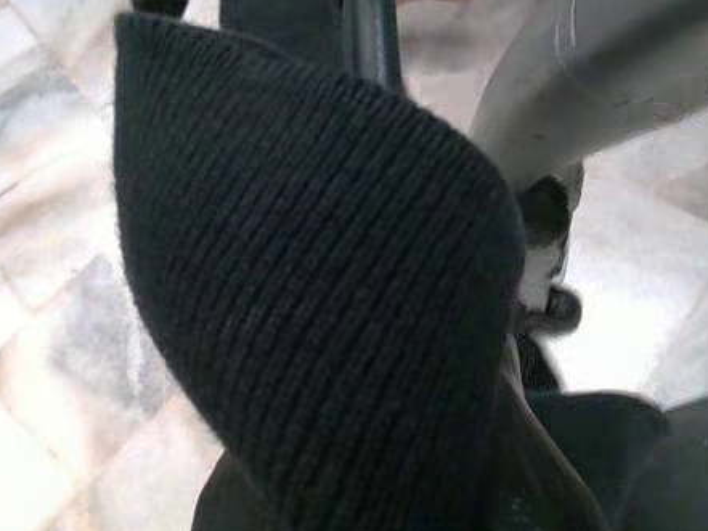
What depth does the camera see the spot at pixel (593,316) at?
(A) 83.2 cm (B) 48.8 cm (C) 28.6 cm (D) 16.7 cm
A

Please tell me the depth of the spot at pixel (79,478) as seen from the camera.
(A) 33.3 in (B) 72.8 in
A

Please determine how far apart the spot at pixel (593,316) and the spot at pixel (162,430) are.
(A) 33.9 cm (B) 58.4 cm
B

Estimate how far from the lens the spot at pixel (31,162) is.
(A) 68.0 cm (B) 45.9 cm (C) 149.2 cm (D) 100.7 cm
D

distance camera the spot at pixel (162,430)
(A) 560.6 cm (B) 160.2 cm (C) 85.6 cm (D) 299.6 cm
C

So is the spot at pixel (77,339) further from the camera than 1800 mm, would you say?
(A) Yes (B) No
B

